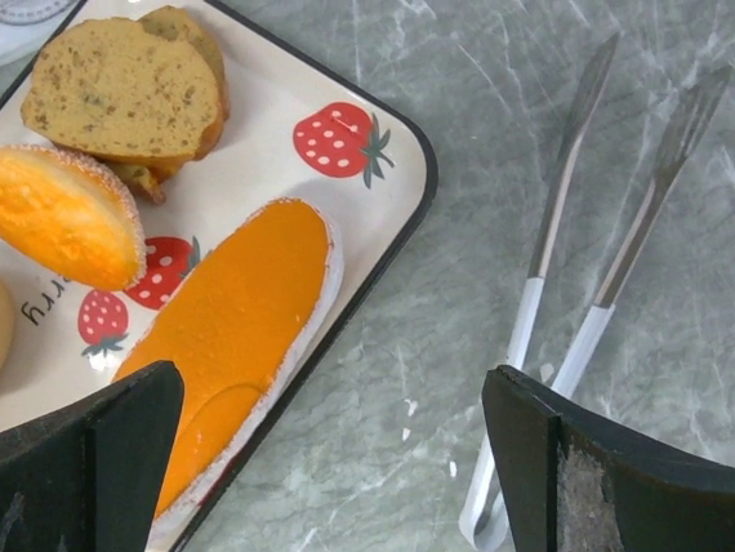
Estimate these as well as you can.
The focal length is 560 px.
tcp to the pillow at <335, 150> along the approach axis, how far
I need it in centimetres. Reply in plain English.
The camera can't see the pillow from here.

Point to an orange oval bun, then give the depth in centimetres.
<54, 213>, 28.9 cm

